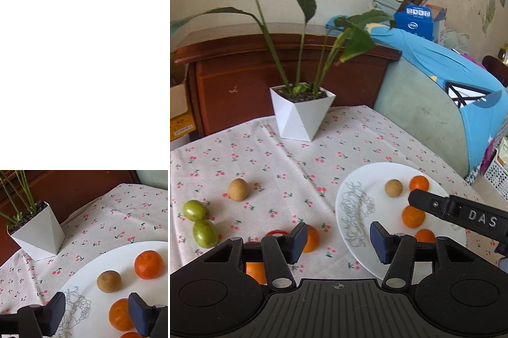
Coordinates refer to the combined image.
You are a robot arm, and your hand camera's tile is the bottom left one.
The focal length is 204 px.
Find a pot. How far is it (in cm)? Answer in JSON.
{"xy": [41, 233], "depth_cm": 34.6}
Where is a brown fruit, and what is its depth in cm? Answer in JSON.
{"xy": [109, 281], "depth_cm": 23.0}
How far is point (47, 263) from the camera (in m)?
0.368
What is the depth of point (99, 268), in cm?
27.1
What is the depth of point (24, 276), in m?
0.373
